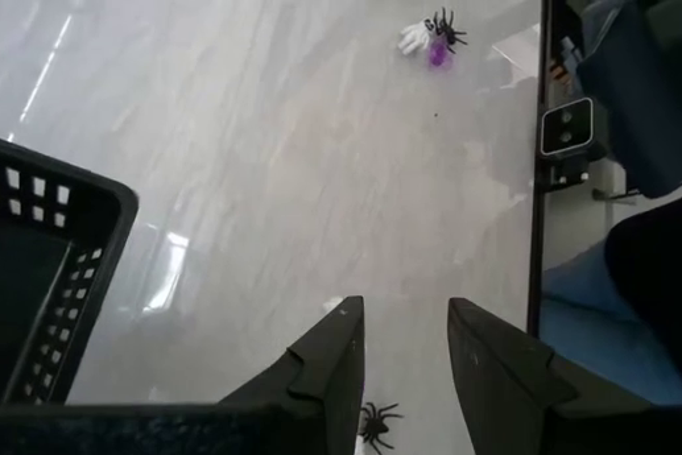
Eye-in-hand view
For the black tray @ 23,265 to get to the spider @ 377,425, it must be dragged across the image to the right.
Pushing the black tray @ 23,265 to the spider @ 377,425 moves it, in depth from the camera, farther
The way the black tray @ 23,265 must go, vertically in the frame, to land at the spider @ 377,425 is down.
